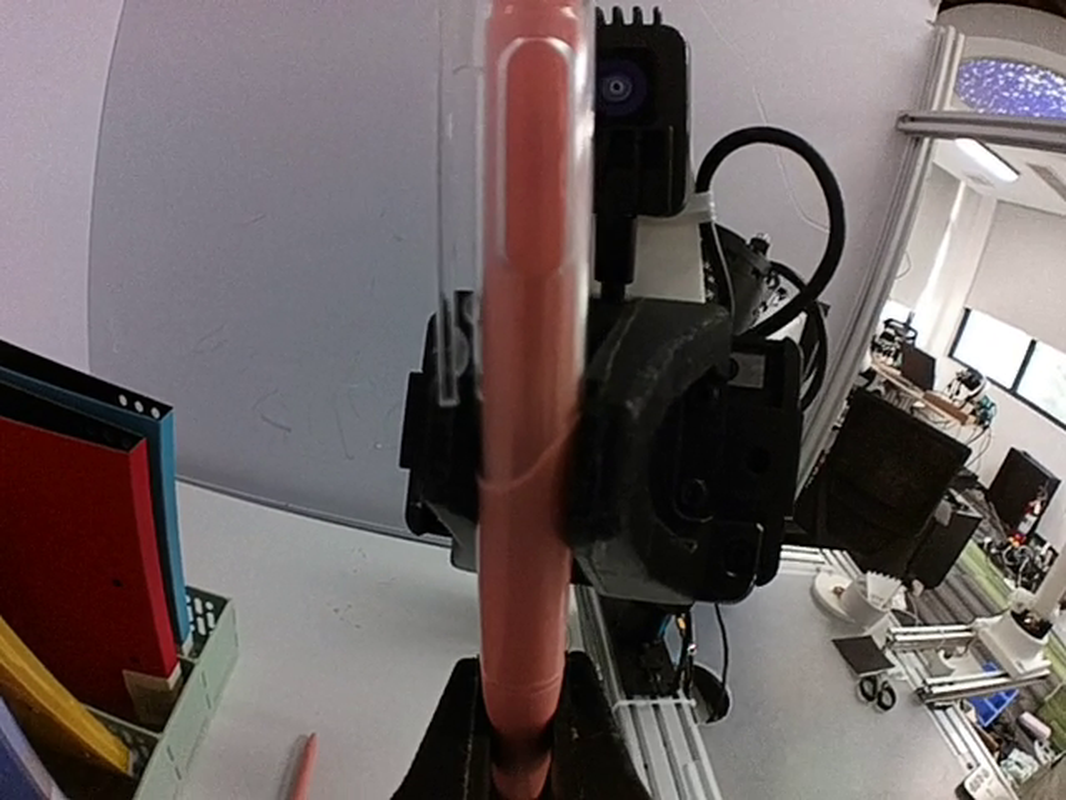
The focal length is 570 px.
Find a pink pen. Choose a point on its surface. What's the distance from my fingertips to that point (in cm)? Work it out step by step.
Where the fingertips would meet: pixel (515, 683), depth ≈ 9.3 cm
Pink pen: pixel (538, 40), depth ≈ 4.8 cm
Forward = object depth - fingertip depth = 4.8 - 9.3 = -4.5 cm
Right of the fingertips ≈ 0.2 cm
Down from the fingertips ≈ -8.7 cm
Distance = √(forward² + right² + down²) = √((-4.5)² + 0.2² + (-8.7)²) = 9.8 cm
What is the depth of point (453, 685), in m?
0.080
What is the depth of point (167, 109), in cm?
53.9
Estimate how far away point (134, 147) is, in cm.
55.2
